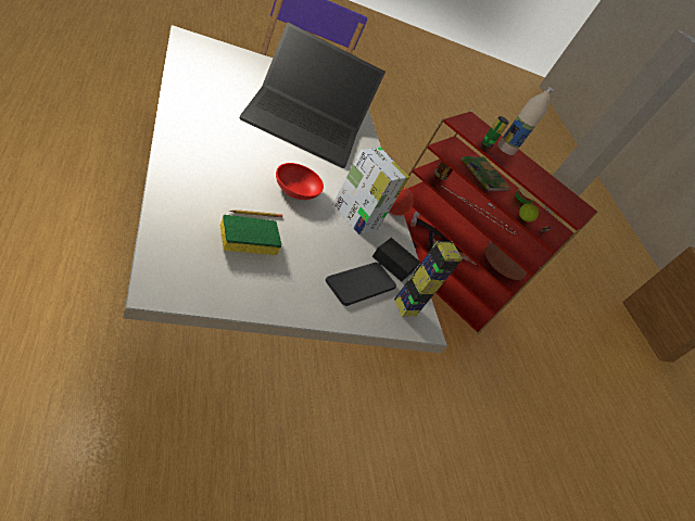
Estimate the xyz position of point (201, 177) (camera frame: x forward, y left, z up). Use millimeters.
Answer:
(1122, 316, 179)

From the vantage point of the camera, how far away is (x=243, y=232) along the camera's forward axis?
101.5 centimetres

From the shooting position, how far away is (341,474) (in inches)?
69.26

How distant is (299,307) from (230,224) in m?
0.214

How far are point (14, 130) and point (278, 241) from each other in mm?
1815

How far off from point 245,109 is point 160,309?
0.691 meters

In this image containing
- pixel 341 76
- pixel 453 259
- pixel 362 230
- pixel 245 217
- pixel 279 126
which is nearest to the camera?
pixel 453 259

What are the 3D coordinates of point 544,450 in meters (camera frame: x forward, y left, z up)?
(2.200, -0.835, -0.807)

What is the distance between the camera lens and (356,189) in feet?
3.868

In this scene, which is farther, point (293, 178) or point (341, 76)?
point (341, 76)

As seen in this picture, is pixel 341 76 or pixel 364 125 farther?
pixel 364 125

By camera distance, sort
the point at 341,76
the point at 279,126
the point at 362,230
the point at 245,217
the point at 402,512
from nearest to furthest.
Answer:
the point at 245,217
the point at 362,230
the point at 279,126
the point at 341,76
the point at 402,512

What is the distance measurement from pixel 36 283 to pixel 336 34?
1.663 metres

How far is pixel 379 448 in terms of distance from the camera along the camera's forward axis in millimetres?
1886

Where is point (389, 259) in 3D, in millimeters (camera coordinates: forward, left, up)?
(1149, -92, 1)

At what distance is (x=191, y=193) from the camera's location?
1.075 m

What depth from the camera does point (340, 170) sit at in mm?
1361

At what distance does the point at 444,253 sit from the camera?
96.9 cm

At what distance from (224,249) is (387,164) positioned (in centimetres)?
40.2

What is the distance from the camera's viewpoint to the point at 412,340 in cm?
104.6

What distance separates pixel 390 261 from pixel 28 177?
1.688m

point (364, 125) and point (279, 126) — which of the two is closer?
point (279, 126)

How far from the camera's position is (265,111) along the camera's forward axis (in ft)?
4.553
